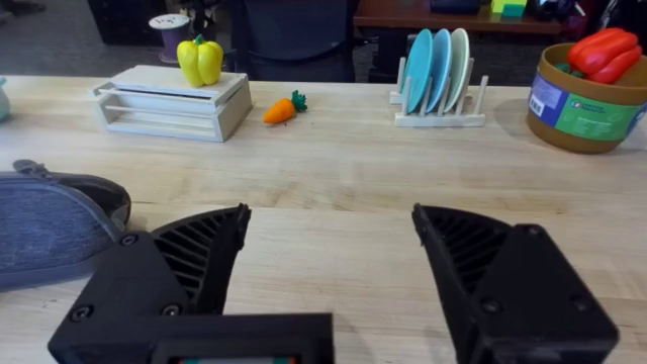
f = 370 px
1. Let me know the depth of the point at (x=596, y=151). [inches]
Around 18.6in.
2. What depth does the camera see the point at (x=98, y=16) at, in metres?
Around 3.201m.
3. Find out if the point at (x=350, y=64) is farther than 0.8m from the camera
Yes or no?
Yes.
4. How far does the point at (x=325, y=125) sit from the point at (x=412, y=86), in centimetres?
Around 13.3cm.
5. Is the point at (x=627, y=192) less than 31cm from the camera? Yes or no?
No.
